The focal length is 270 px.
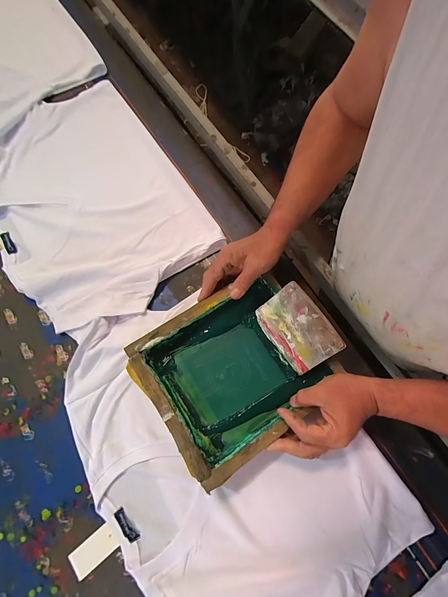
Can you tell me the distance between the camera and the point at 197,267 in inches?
21.31

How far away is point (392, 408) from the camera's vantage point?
339mm

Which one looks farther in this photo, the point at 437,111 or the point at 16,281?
the point at 16,281

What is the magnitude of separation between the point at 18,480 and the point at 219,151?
0.68 metres

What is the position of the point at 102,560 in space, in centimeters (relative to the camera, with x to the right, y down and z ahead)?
(-17.5, 38.9, 41.8)

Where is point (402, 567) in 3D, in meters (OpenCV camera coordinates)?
(0.265, 0.398, 0.366)

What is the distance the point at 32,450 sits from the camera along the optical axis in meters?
0.48

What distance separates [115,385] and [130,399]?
3.5cm

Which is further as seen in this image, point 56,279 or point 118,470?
point 56,279

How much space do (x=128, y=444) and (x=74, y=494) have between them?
10.8 cm

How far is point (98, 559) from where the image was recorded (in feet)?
1.38

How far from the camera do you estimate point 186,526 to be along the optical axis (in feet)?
1.36

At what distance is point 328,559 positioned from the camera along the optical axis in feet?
1.21

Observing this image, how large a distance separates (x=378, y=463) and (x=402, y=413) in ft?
0.44

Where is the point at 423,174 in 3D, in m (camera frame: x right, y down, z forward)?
(0.181, -0.111, 0.231)

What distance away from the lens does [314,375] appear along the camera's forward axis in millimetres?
436

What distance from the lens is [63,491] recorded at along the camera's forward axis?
45.5 cm

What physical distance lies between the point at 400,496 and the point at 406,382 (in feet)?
0.63

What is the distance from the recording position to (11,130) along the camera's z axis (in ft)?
2.15

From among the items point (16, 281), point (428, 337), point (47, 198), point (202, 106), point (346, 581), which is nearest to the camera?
point (428, 337)

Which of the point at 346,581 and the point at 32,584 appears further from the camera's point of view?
the point at 32,584

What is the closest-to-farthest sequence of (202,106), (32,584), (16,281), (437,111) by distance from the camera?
(437,111) → (32,584) → (16,281) → (202,106)

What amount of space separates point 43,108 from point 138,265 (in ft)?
1.45
